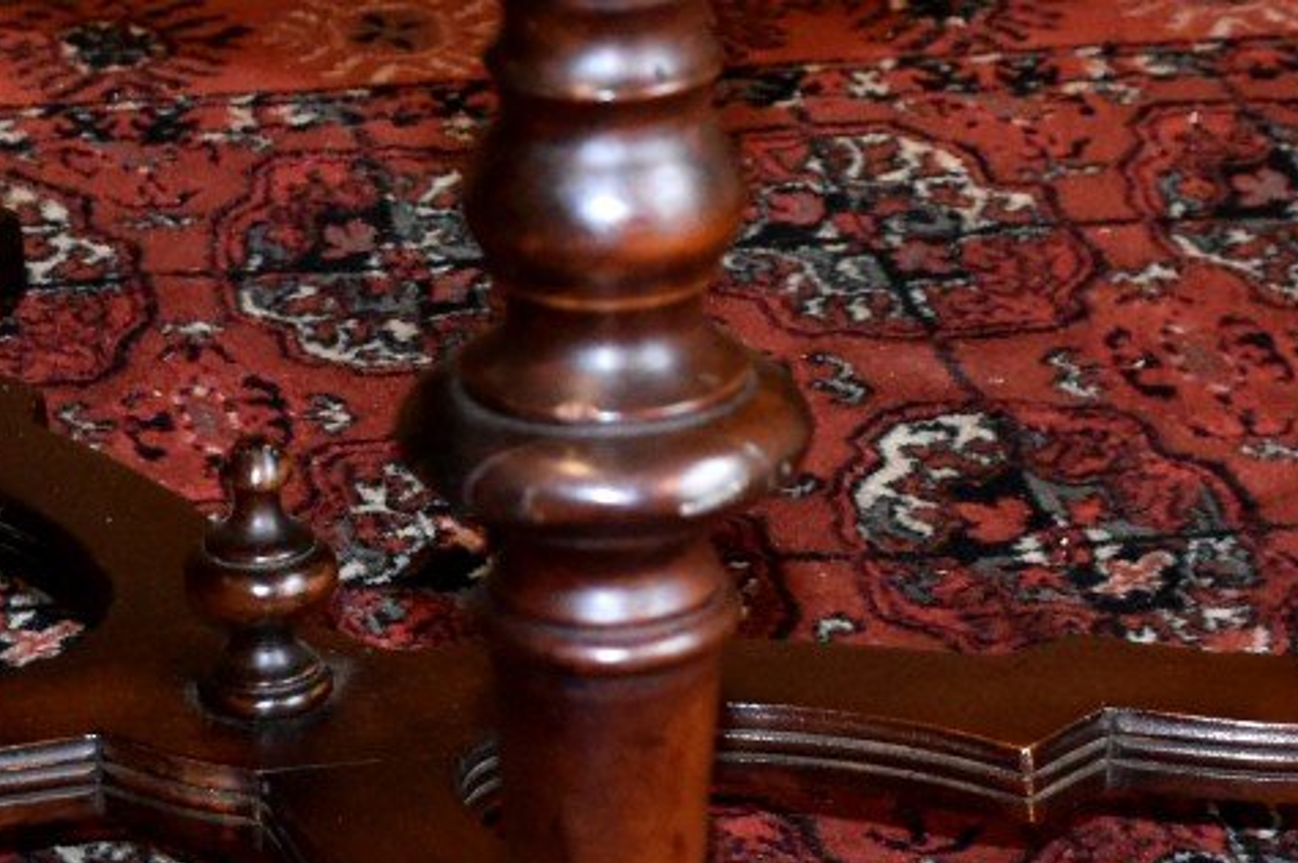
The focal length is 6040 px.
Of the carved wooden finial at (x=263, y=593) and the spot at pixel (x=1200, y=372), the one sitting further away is the spot at pixel (x=1200, y=372).
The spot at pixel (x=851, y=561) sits 2.25 m from the camera.
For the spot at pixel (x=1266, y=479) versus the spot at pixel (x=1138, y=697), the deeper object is the spot at pixel (x=1266, y=479).
